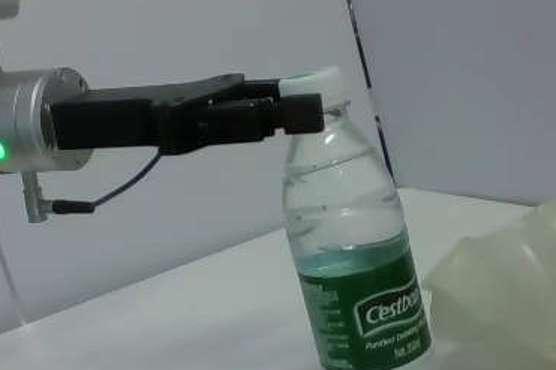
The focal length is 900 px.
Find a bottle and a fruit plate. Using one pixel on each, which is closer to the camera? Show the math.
Bottle: pixel (348, 235), depth ≈ 44.0 cm
Fruit plate: pixel (514, 291), depth ≈ 52.7 cm
Depths: 44.0 < 52.7
Answer: bottle
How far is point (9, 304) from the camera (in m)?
0.858
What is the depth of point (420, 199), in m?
0.858
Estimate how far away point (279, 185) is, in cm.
93.6
